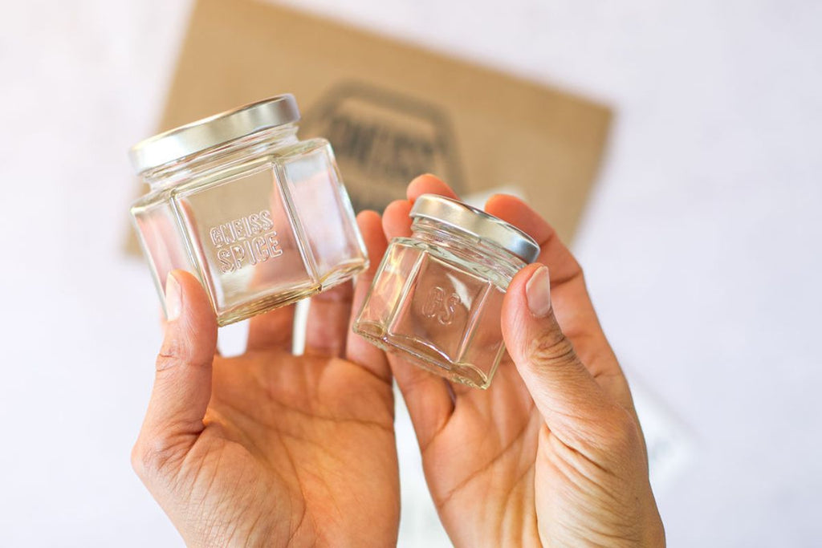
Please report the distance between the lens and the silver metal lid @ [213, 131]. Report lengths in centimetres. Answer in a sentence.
The depth of the silver metal lid @ [213, 131] is 31.7 centimetres.
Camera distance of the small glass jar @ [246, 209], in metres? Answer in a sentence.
The distance from the camera to the small glass jar @ [246, 209] is 0.329 metres.
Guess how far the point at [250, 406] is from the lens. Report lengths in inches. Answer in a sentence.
From the viewpoint of this photo, the point at [250, 406] is 13.8 inches away.
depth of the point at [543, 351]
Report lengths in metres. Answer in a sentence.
The point at [543, 351] lies at roughly 0.304 metres from the camera.
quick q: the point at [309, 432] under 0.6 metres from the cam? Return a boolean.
True
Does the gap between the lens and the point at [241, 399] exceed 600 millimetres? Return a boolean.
False
